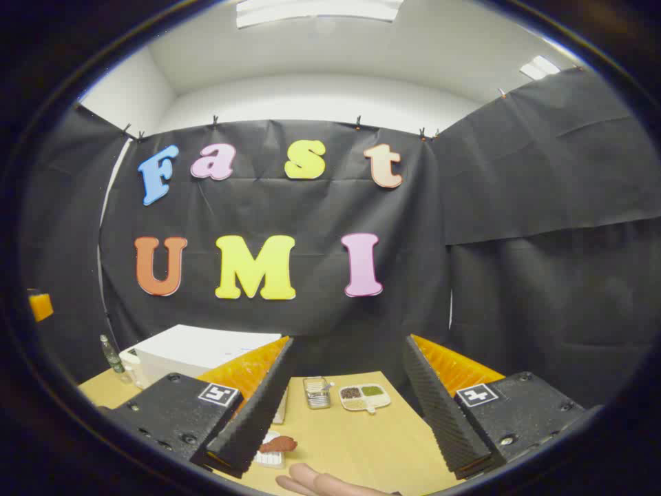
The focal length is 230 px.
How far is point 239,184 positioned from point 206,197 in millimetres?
174

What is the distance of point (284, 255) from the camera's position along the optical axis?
0.897 m

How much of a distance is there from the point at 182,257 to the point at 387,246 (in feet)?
3.004

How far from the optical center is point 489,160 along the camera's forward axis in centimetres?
66.7

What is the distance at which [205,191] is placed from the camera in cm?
89.0

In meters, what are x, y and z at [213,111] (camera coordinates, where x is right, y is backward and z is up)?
(-0.902, -1.194, 1.171)

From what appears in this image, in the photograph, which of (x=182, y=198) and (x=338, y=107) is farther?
(x=338, y=107)

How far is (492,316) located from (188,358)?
1.026 meters

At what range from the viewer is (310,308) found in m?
0.868

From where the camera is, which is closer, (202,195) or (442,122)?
(202,195)

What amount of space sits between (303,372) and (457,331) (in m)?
0.717

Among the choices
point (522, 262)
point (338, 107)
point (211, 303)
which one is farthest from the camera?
point (338, 107)

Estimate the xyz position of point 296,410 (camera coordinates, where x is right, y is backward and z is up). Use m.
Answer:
(-0.117, -0.510, -0.571)

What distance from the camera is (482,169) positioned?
0.713 meters

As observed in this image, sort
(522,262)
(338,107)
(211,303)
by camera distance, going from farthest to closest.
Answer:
(338,107)
(211,303)
(522,262)

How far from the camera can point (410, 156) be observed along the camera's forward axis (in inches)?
40.01

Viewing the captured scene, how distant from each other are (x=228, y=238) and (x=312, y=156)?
570 mm

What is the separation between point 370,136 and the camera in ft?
3.397

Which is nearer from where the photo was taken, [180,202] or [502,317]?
[502,317]

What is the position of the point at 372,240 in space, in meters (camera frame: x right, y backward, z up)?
(0.179, -0.924, 0.035)

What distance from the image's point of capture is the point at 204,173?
2.930 ft

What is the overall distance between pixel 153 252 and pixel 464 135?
1595 millimetres

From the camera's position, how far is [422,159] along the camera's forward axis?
3.334ft
